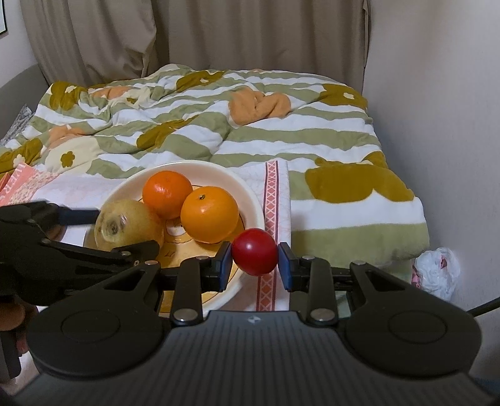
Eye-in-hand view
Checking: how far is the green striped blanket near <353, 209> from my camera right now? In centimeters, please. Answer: 38.3 centimeters
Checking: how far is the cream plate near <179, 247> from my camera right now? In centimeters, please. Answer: 23.6 centimeters
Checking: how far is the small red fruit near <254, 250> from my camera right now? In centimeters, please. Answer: 13.3 centimeters
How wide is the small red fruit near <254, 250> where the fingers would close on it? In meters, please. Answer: 0.027 meters
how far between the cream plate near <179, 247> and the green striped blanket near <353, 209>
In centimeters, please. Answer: 29.4 centimeters
